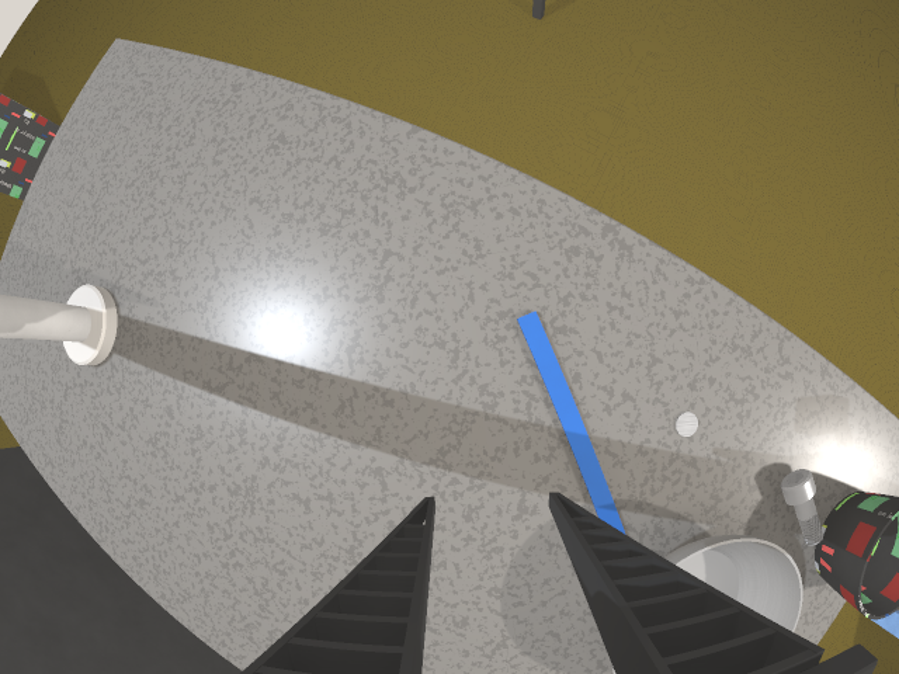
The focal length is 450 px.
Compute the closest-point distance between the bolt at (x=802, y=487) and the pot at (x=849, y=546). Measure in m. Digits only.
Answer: 0.010
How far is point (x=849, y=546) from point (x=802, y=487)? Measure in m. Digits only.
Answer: 0.079
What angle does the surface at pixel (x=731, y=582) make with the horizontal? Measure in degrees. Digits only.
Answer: 1
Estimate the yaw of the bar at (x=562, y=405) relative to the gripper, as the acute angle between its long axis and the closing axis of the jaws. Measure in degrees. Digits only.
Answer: 68
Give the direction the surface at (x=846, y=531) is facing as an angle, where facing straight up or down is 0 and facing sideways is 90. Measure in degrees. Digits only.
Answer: 84
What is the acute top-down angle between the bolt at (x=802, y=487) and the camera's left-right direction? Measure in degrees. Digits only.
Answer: 61
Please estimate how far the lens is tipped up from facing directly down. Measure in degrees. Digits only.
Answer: 8
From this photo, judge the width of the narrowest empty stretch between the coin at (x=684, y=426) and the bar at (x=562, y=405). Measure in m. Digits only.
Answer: 0.070
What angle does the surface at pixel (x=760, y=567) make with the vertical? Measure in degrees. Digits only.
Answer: 32
